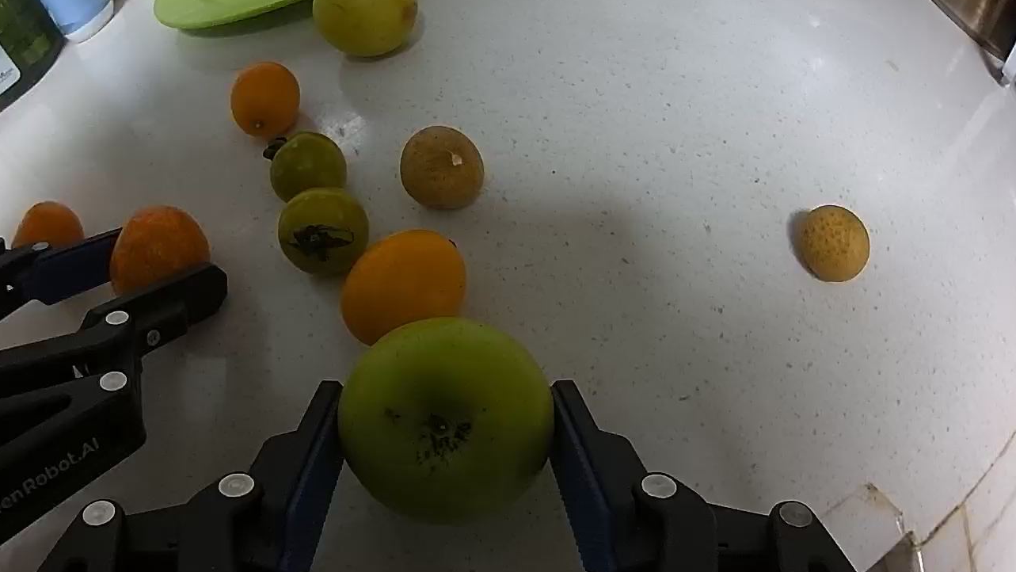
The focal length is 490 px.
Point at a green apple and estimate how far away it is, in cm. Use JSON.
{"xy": [446, 417], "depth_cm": 9.5}
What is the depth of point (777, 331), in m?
0.13
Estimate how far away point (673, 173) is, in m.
0.17
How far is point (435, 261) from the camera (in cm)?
13.3
